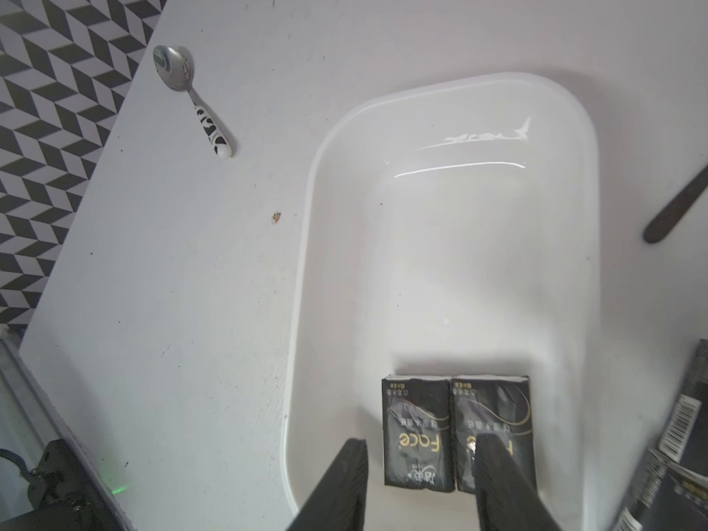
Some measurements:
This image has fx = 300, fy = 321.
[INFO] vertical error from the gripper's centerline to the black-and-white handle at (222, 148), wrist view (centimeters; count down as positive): -5.9
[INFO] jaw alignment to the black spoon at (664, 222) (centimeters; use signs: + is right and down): [15.7, -3.4]
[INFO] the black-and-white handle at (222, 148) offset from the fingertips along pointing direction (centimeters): 26.8
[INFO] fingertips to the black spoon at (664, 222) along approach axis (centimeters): 11.1
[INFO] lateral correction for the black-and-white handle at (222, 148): left
